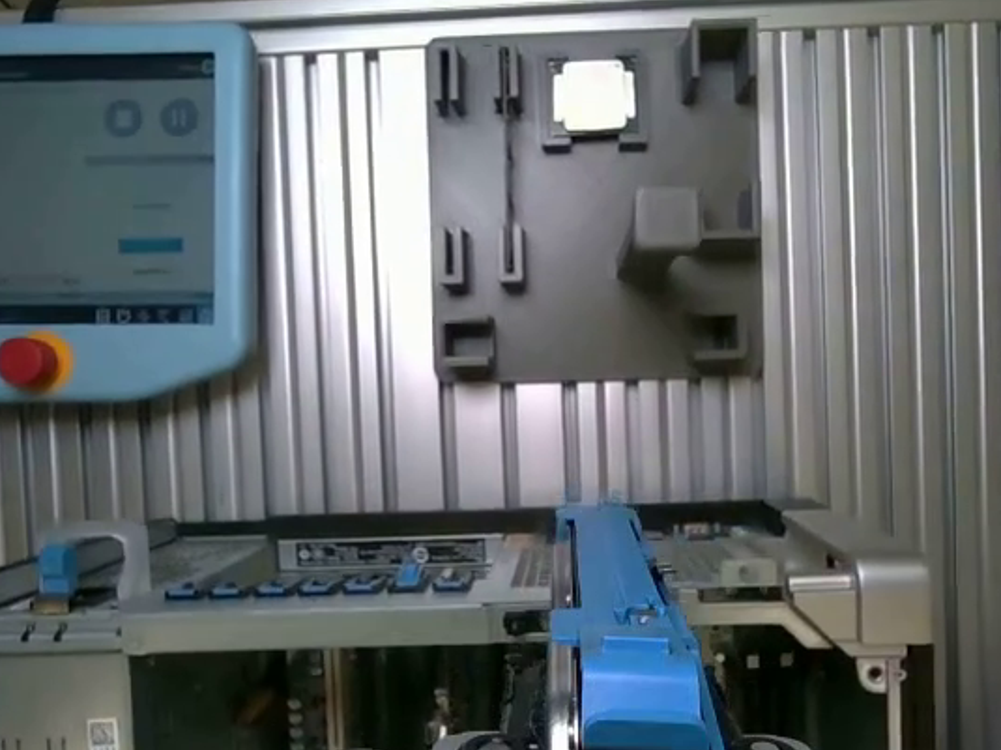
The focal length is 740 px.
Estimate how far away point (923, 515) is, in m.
0.47
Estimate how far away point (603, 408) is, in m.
0.47
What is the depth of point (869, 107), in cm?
46.3
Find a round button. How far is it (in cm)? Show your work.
Position in the image: (25, 363)
Opposite edges: (26, 339), (26, 388)
Apparent size = 388 - 339 = 49 px
Physical size ≈ 2.8 cm
Depth = focal length * physical size / apparent size = 740 * 2.8 / 49 = 42.3 cm
